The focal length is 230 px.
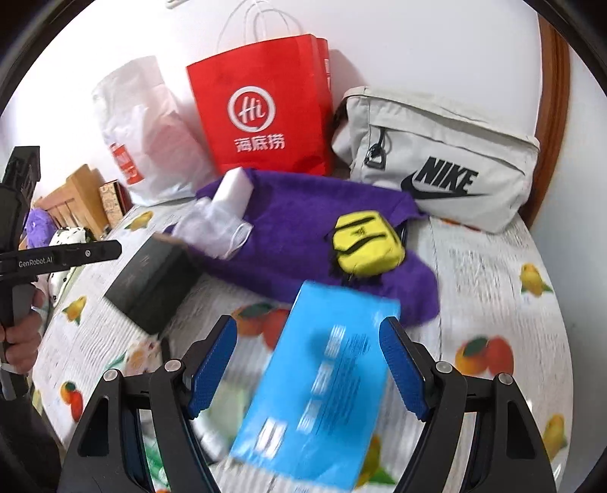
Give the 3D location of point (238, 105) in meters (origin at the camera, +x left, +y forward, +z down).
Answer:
(0.117, 0.318, -0.255)

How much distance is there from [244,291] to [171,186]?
11.82 inches

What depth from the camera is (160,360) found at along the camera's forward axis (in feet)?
0.603

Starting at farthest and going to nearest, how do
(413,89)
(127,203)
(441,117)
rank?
(127,203)
(413,89)
(441,117)

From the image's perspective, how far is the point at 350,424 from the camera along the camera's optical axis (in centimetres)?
12.0

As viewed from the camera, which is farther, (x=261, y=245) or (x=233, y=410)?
(x=261, y=245)

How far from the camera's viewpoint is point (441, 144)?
0.855 feet

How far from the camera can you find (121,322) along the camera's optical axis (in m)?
0.250

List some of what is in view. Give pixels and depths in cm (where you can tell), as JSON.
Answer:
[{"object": "wooden headboard", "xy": [76, 190]}, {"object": "white plastic shopping bag", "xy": [151, 144], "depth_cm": 31.9}, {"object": "small yellow pouch", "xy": [366, 242], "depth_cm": 24.3}, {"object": "dark green box", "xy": [151, 280], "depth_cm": 21.8}, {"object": "purple fleece cloth", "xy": [303, 227], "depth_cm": 33.5}, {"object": "white sponge block", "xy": [233, 187], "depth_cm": 33.8}]

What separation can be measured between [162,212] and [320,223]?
1.117ft

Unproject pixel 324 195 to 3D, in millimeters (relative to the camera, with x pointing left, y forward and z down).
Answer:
(-27, 370, -102)

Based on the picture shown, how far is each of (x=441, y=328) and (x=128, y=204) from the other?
1.013m

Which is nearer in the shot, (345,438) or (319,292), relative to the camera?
(345,438)

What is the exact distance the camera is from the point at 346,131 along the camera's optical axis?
34.5 centimetres

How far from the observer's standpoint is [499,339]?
0.187m

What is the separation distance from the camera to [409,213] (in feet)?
0.958

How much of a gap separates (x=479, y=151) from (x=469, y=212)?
97mm

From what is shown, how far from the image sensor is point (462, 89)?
29.1 cm
